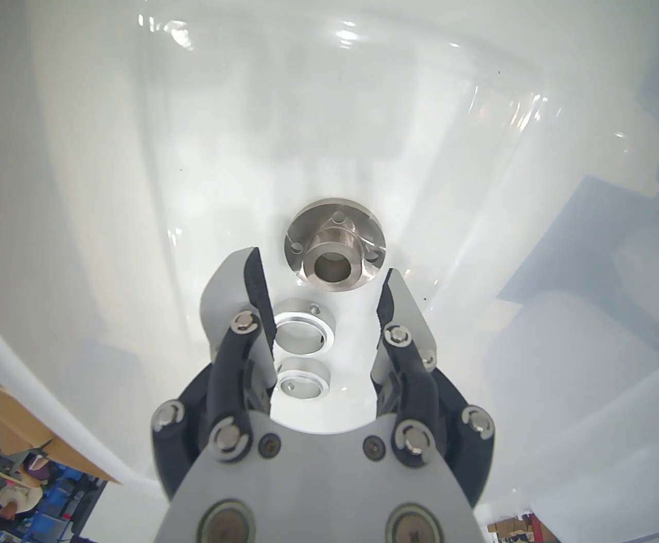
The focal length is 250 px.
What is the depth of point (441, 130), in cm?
10.4
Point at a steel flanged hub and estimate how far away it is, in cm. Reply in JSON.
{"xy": [334, 252], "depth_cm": 11.9}
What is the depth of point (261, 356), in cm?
8.4
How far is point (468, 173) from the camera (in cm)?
11.3
